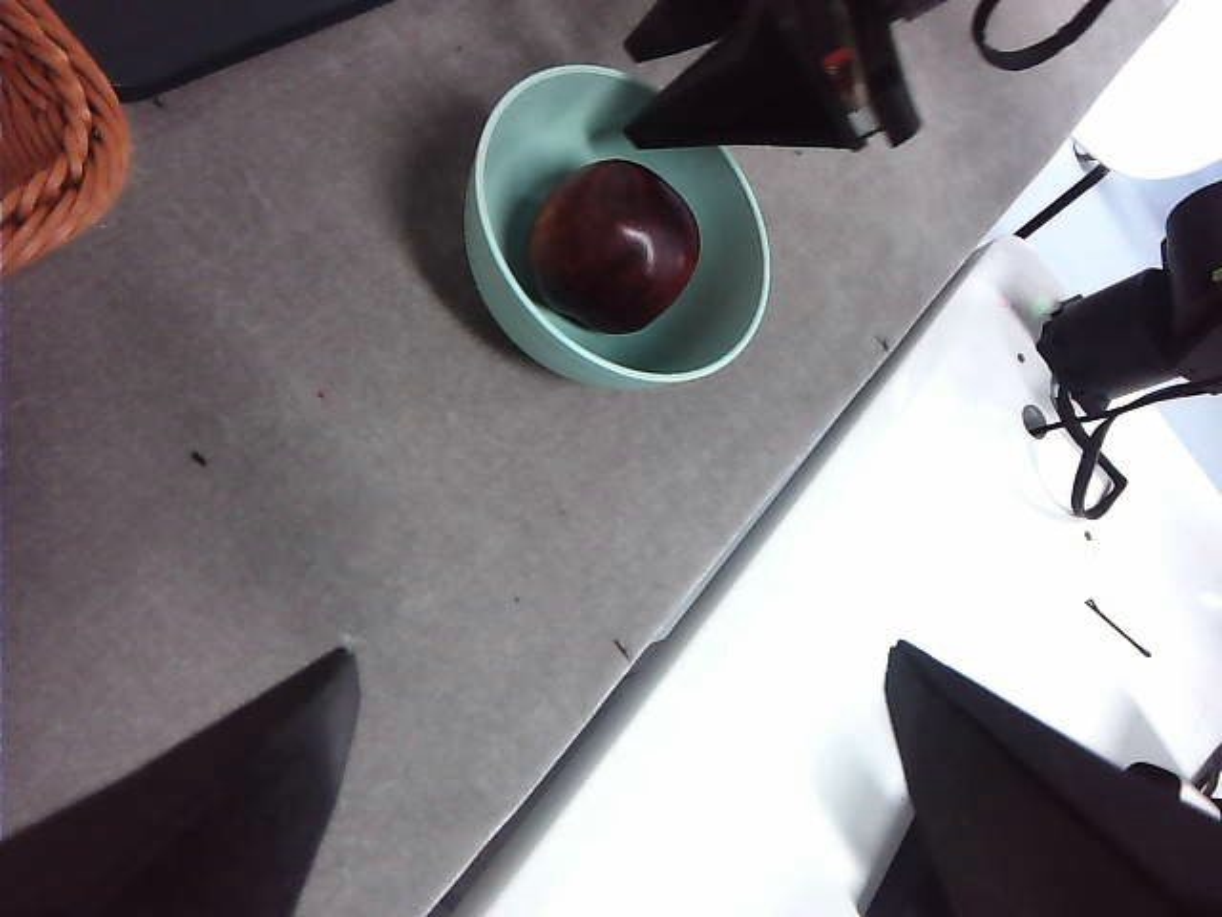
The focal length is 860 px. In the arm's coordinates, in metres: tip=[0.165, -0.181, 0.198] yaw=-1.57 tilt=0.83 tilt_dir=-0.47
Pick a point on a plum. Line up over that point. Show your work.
Plum: at (611, 241)
Where the gripper would land: (375, 736)
Gap right in the image ~ 0.053 m
Gap up in the image ~ 0.162 m
Image right, in the arm's axes = (cos(yaw), sin(yaw)) = (cos(-1.57), sin(-1.57)) = (0.001, -1.000)
Image up, in the arm's axes = (-sin(yaw), cos(yaw)) = (1.000, 0.001)
Move = gap right * image right + gap up * image up = 0.053 * (0.001, -1.000) + 0.162 * (1.000, 0.001) = (0.162, -0.053) m
New position = tip + move = (0.165, -0.181) + (0.162, -0.053) = (0.327, -0.234) m
Length of the move = sqrt(0.162**2 + (-0.053)**2) = 0.170 m
Lined up before the move (within 0.02 m)? 0.170 >= 0.02, so no
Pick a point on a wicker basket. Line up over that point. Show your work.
Wicker basket: at (48, 134)
Where the gripper would land: (375, 736)
Gap right in the image ~ -0.108 m
Gap up in the image ~ 0.139 m
Image right, in the arm's axes = (cos(yaw), sin(yaw)) = (cos(-1.57), sin(-1.57)) = (0.001, -1.000)
Image up, in the arm's axes = (-sin(yaw), cos(yaw)) = (1.000, 0.001)
Move = gap right * image right + gap up * image up = -0.108 * (0.001, -1.000) + 0.139 * (1.000, 0.001) = (0.139, 0.108) m
New position = tip + move = (0.165, -0.181) + (0.139, 0.108) = (0.304, -0.073) m
Length of the move = sqrt(0.139**2 + 0.108**2) = 0.176 m
Lined up before the move (within 0.02 m)? 0.176 >= 0.02, so no
